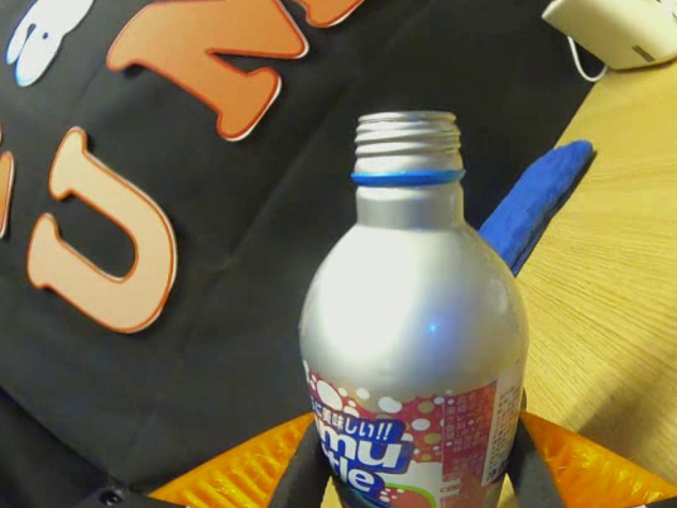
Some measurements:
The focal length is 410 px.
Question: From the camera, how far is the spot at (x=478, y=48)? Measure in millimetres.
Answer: 488 millimetres

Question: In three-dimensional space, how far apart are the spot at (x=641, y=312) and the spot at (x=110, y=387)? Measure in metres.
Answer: 0.730 metres

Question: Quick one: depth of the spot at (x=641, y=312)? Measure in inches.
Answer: 7.8 inches

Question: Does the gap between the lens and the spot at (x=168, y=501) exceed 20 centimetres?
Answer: No

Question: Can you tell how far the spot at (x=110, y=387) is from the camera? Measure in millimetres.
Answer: 580 millimetres

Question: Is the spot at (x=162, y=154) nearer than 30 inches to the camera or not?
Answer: Yes

